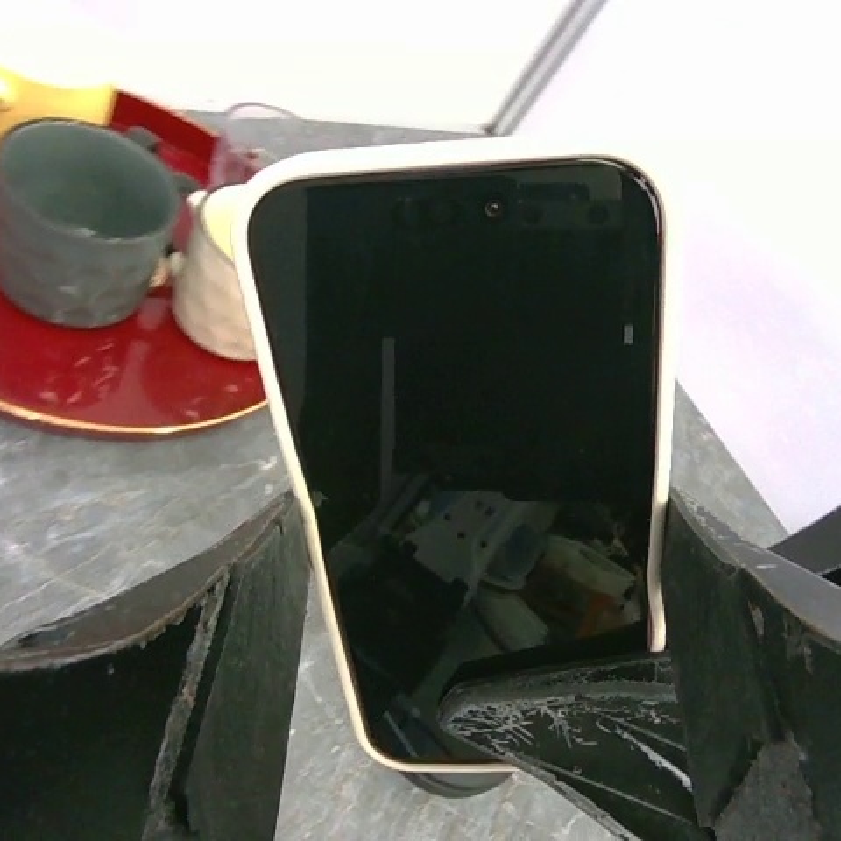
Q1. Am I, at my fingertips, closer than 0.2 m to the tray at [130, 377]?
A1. no

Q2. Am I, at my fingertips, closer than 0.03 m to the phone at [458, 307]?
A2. no

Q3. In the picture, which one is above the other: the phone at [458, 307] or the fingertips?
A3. the phone at [458, 307]

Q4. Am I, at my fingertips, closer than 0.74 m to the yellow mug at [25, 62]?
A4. yes

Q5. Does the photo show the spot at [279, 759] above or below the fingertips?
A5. below

